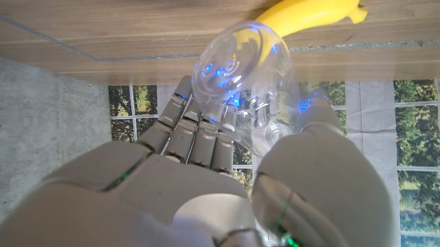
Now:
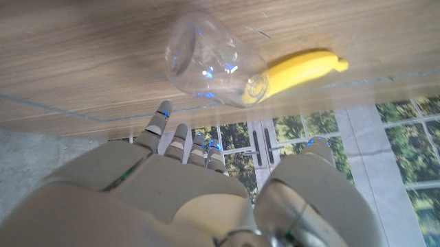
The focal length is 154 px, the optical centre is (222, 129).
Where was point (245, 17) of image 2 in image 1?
out of view
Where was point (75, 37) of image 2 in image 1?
out of view
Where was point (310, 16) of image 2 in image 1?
out of view
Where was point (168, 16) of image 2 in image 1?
out of view
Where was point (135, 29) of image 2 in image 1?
out of view
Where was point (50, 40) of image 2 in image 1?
out of view
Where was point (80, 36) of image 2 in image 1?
out of view
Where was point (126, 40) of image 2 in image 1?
out of view
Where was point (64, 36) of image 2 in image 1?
out of view
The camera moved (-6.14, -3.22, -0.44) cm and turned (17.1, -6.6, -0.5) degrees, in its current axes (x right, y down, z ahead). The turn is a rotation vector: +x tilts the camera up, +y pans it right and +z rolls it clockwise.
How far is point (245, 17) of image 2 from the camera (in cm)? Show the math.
Match in image 1: out of view, so can't triangulate
Estimated depth ~ 14.2 cm
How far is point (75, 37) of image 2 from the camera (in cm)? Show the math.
Match in image 1: out of view, so can't triangulate
Estimated depth ~ 16.0 cm
